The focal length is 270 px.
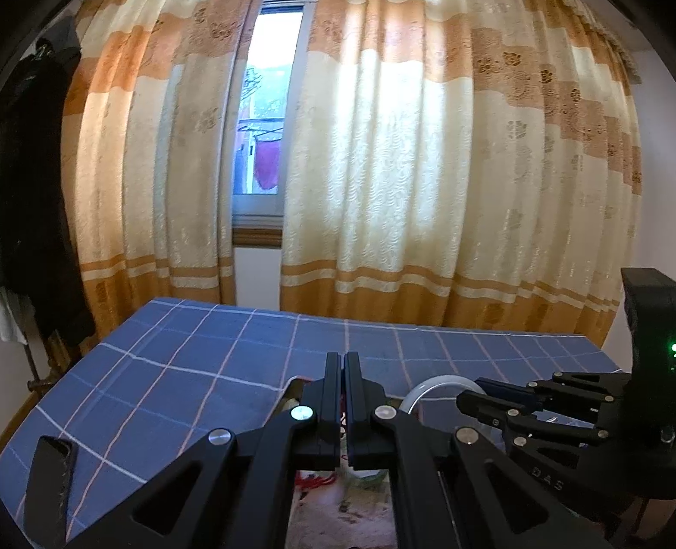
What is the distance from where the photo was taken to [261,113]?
33.30 inches

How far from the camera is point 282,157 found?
2.838 ft

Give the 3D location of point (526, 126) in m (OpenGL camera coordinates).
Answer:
(0.667, 0.547, -0.660)

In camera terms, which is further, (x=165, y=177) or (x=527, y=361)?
(x=165, y=177)

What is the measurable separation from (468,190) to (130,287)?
3.971ft

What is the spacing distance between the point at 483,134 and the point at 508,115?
0.516 feet

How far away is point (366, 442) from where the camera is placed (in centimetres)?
6.6

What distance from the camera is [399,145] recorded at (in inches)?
27.15

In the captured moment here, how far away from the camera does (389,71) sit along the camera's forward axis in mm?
613

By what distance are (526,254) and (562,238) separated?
30.4 cm

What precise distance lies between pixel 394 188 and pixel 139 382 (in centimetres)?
74.4

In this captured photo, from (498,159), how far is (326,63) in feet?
2.059

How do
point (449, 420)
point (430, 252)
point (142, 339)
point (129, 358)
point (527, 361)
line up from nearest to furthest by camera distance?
1. point (449, 420)
2. point (129, 358)
3. point (142, 339)
4. point (527, 361)
5. point (430, 252)

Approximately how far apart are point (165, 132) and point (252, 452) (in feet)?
2.836

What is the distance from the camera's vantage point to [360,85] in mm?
615

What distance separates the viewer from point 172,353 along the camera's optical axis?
34.3 cm

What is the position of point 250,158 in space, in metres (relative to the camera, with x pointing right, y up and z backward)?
(-0.329, 0.442, -0.897)

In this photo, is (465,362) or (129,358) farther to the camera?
(465,362)

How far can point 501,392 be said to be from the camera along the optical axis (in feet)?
0.482

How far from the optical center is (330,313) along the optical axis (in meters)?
0.853

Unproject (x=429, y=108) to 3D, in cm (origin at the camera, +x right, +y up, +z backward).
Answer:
(27.8, 51.9, -67.0)

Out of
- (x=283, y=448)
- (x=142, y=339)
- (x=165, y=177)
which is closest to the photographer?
(x=283, y=448)

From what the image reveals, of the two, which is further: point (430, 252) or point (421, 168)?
point (430, 252)
